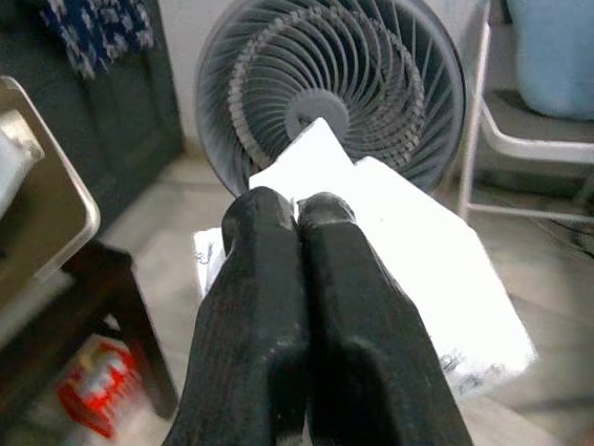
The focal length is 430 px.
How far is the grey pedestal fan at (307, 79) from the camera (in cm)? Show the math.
Actual size ≈ 24.2 cm
Endpoints: (197, 82), (462, 75)
Apparent size = √((462 − 197)² + (82 − 75)²) = 265 px
Depth = focal length × actual size ÷ apparent size = 430 × 24.2 ÷ 265 = 39.3 cm
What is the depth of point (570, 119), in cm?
94.6
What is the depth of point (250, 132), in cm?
44.3
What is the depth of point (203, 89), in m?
0.426
